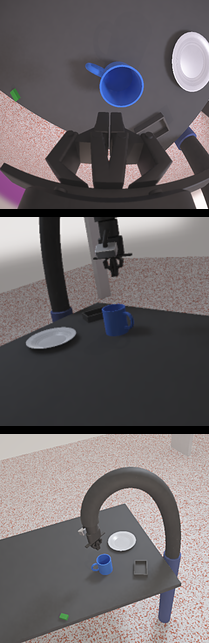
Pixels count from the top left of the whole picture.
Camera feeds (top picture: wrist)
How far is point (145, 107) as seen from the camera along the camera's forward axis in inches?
11.09

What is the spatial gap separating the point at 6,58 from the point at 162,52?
43.6 centimetres

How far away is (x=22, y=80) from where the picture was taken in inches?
10.15

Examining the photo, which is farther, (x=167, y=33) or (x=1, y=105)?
(x=1, y=105)

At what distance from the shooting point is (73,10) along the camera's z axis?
0.596 feet

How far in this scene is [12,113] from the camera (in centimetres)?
118.0

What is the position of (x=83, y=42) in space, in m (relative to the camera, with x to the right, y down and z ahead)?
(-0.049, -0.137, 0.217)

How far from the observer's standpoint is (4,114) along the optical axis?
3.949 feet

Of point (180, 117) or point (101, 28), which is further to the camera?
point (180, 117)

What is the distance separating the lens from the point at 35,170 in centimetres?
182.6

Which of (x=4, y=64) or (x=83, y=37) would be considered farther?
(x=4, y=64)

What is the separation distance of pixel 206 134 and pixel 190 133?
69.32 inches

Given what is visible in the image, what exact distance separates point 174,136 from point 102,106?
0.281m

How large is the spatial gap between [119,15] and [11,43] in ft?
0.996

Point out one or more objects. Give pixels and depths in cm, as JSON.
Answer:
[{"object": "tray", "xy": [155, 128], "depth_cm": 30.9}, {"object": "mug", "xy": [118, 83], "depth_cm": 25.3}, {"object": "plate", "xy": [192, 62], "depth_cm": 21.4}, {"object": "block", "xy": [15, 95], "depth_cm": 26.4}]

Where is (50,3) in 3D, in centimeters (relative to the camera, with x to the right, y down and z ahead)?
(-13.6, -24.6, 16.7)

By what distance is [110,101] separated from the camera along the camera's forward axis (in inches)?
7.63

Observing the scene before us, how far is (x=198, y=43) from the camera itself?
183mm
